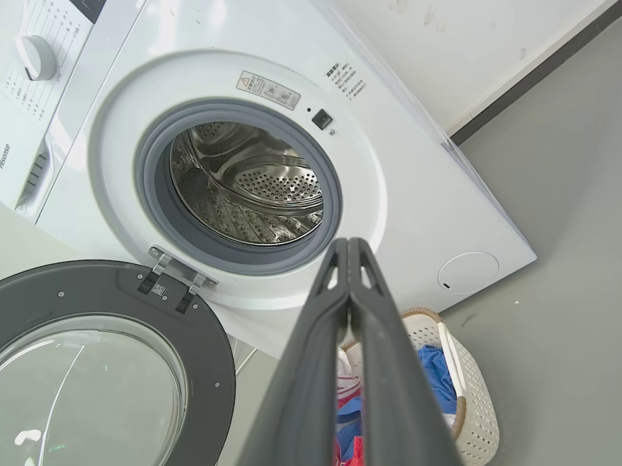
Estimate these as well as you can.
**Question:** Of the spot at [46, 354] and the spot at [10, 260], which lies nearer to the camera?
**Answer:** spot at [46, 354]

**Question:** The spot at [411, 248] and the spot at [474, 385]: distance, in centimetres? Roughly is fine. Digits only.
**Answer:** 23

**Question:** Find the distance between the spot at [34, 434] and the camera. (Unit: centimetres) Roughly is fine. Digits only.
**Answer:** 48

